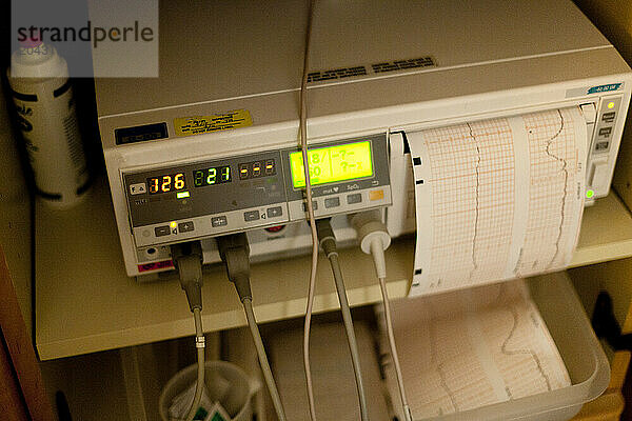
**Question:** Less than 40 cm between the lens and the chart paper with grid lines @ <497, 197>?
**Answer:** No

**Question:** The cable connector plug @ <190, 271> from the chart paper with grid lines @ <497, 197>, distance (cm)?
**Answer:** About 27.4 cm, straight-line.

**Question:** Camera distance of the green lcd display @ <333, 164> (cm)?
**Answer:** I'd say 95.5 cm.

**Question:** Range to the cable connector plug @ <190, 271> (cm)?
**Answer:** Around 96.1 cm.

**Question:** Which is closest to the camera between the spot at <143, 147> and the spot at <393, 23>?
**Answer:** That's the spot at <143, 147>.

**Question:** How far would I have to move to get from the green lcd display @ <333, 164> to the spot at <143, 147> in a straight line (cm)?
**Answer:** About 16.1 cm apart.

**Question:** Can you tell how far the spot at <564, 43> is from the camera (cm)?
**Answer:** Depth: 101.6 cm.

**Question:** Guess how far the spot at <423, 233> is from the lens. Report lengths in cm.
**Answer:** Its depth is about 96.9 cm.

